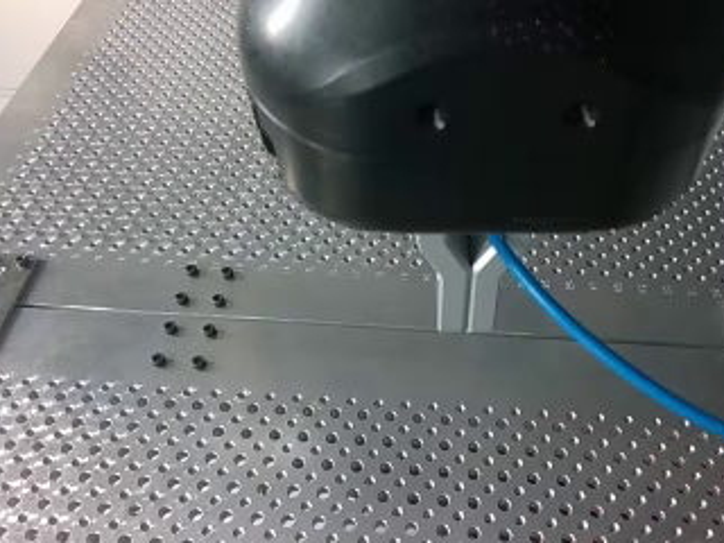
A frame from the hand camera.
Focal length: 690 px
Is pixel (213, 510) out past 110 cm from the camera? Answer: No.
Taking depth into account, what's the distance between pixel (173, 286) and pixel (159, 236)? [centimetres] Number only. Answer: 6.3
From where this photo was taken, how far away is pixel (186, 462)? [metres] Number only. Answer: 0.479
